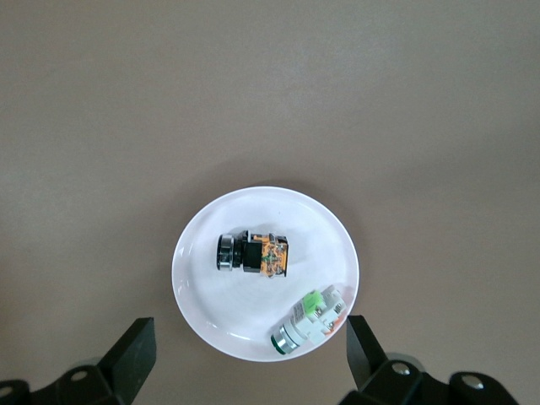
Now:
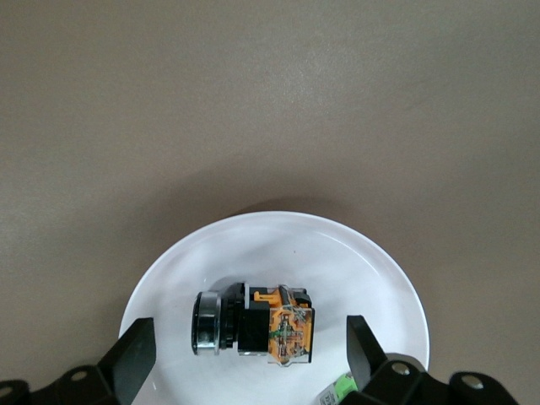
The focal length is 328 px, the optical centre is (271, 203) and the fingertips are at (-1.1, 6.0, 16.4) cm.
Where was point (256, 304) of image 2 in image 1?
[254, 240]
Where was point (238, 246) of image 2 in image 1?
[245, 208]
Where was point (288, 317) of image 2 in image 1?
[272, 249]
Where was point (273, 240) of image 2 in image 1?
[267, 205]
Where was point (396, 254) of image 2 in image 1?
[344, 217]
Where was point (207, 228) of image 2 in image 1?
[225, 196]
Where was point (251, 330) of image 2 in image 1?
[251, 255]
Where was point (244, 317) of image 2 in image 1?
[247, 247]
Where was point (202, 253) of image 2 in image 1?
[222, 212]
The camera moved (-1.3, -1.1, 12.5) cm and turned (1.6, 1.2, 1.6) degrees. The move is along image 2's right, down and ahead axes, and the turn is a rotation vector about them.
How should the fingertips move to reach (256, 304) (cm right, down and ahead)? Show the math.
Same point in image 1: (254, 240)
Lens distortion: small
Without the rotation = (254, 240) rotated by (-1.6, -1.2, -1.6) degrees = (248, 250)
Shift in y = 250 − 304 = -54 px
Pixels from centre = 250 − 203 = 47 px
Depth = (focal length × move down − pixels from centre × move ahead) ÷ shift = (328 × (-1.1) − 47 × 12.5) ÷ (-54) = (-360.8 − 587.5) ÷ (-54) = -948.3 ÷ (-54) = 17.6 cm
Right of the camera = (x − centre x) × depth ÷ focal length = (256 − 271) × 17.6 ÷ 328 = -0.8 cm
Down from the camera = (y − centre y) × depth ÷ focal length = (304 − 203) × 17.6 ÷ 328 = 5.4 cm
Offset = (right, down, depth) − fingertips = (-0.8, 5.4, 17.6) − (-1.1, 6.0, 16.4) = (0.3, -0.6, 1.2) cm
If I closed now, would that point be between the fingertips? maybe
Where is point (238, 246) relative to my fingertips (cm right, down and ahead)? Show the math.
Same point in image 1: (245, 208)
Lens distortion: small
Without the rotation = (245, 208) rotated by (-1.6, -1.2, -1.6) degrees = (238, 218)
Shift in y = 218 − 246 = -28 px
Pixels from centre = 218 − 203 = 15 px
Depth = (focal length × move down − pixels from centre × move ahead) ÷ shift = (328 × (-1.1) − 15 × 12.5) ÷ (-28) = (-360.8 − 187.5) ÷ (-28) = -548.3 ÷ (-28) = 19.6 cm
Right of the camera = (x − centre x) × depth ÷ focal length = (238 − 271) × 19.6 ÷ 328 = -2.0 cm
Down from the camera = (y − centre y) × depth ÷ focal length = (246 − 203) × 19.6 ÷ 328 = 2.6 cm
Offset = (right, down, depth) − fingertips = (-2.0, 2.6, 19.6) − (-1.1, 6.0, 16.4) = (-0.9, -3.4, 3.2) cm
If I closed now, would that point be between the fingertips? no
